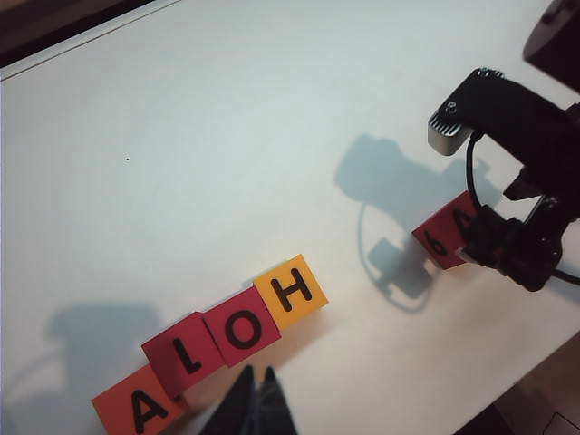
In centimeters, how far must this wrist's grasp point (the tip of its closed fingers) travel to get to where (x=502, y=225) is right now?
23.1

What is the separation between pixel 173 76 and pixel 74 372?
0.32 metres

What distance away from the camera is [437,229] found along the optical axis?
38.9cm

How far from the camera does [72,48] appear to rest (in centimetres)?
46.8

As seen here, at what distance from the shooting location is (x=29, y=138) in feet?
1.43

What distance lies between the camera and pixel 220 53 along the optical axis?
0.48 m

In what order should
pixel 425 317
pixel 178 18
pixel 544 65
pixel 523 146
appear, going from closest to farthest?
1. pixel 544 65
2. pixel 523 146
3. pixel 425 317
4. pixel 178 18

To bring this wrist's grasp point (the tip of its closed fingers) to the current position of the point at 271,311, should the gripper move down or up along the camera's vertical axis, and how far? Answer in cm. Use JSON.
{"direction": "down", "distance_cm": 4.3}

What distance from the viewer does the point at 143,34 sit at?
0.48m

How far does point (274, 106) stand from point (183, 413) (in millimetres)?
321

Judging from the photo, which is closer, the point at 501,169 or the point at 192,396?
the point at 192,396

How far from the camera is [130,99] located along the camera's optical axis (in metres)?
0.46

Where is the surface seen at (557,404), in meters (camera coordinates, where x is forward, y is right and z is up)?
(0.857, 0.542, -0.388)

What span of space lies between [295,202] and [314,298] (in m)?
0.12

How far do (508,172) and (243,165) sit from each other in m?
0.29

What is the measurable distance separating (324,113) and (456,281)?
0.23m

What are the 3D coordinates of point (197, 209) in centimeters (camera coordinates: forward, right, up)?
(42.7, -10.5, 0.9)

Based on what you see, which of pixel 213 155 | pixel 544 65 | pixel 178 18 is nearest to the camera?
pixel 544 65

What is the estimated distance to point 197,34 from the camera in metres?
0.48

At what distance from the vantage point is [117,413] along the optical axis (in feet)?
1.07

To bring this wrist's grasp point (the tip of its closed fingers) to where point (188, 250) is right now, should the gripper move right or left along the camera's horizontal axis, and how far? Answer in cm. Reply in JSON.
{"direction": "left", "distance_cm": 10.1}

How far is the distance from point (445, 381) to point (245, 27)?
44.4cm

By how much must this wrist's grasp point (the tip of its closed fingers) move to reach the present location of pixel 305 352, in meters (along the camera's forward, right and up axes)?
(0.301, 0.017, -0.091)

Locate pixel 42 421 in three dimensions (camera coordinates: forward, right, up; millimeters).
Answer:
(365, -227, -181)

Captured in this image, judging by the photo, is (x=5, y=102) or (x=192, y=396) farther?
(x=5, y=102)

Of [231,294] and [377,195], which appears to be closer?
[231,294]

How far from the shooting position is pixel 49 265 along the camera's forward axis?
402mm
